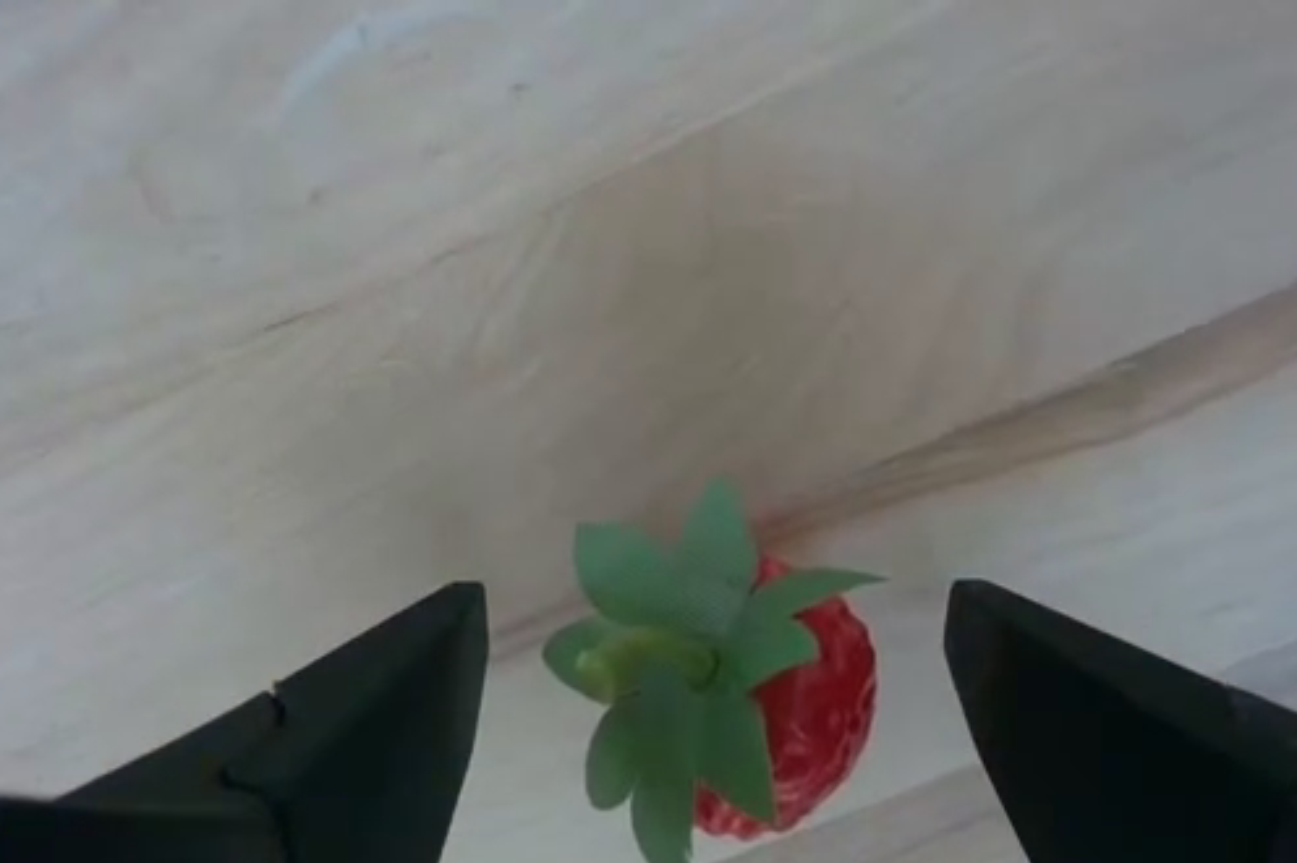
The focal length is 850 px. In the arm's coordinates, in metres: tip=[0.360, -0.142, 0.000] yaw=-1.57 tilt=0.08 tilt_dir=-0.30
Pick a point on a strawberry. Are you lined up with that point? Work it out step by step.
Strawberry: at (751, 699)
Where the gripper would land: (726, 626)
Offset right in the picture ~ 0.001 m
Offset up in the picture ~ -0.002 m
Picture right, in the arm's axes = (cos(yaw), sin(yaw)) = (cos(-1.57), sin(-1.57)) = (0.001, -1.000)
Picture up, in the arm's axes = (-sin(yaw), cos(yaw)) = (1.000, 0.001)
Move = offset right * picture right + offset up * picture up = 0.001 * (0.001, -1.000) + (-0.002) * (1.000, 0.001) = (-0.002, -0.001) m
Target = tip + move = (0.360, -0.142) + (-0.002, -0.001) = (0.358, -0.143) m
Length of the move = sqrt((-0.002)**2 + (-0.001)**2) = 0.002 m
Lined up (within 0.02 m)? 0.002 < 0.02, so yes
